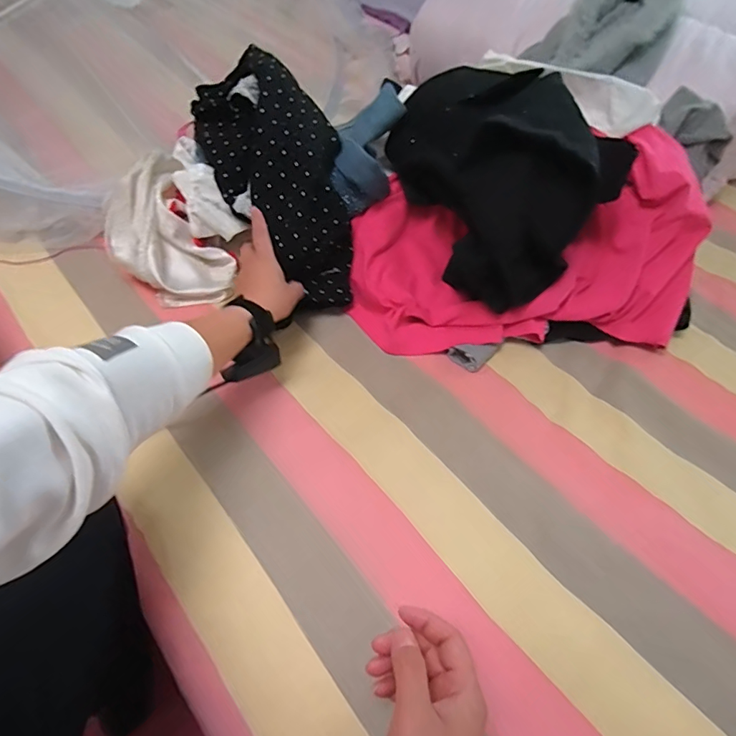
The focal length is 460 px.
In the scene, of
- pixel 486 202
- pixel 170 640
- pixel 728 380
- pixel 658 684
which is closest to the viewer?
pixel 658 684

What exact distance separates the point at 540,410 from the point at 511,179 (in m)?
0.292

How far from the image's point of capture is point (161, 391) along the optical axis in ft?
1.269

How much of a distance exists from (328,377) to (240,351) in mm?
154

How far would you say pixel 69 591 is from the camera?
1.703ft

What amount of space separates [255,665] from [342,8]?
4.732 feet

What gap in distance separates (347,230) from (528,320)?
281 mm

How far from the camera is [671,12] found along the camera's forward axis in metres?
0.729

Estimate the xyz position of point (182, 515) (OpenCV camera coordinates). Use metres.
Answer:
(-0.198, 0.157, 0.494)

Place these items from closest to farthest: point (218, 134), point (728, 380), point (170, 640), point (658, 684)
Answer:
point (658, 684) < point (170, 640) < point (728, 380) < point (218, 134)

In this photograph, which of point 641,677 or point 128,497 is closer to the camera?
point 641,677

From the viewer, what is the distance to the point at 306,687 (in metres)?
0.407

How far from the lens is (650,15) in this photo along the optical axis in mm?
731

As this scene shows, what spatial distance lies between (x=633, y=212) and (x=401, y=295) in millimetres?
354

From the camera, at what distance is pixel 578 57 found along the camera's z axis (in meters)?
0.768

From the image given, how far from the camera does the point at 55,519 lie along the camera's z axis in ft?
0.959

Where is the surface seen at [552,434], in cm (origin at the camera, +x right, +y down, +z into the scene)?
(23.4, 8.5, 59.0)

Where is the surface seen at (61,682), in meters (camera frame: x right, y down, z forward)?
(-0.323, 0.332, 0.489)

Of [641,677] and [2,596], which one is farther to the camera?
[2,596]

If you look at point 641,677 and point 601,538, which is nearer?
point 641,677

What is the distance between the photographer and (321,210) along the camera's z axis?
0.626 m

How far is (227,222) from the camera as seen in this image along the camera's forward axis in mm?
690

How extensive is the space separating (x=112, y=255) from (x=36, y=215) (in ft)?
0.607
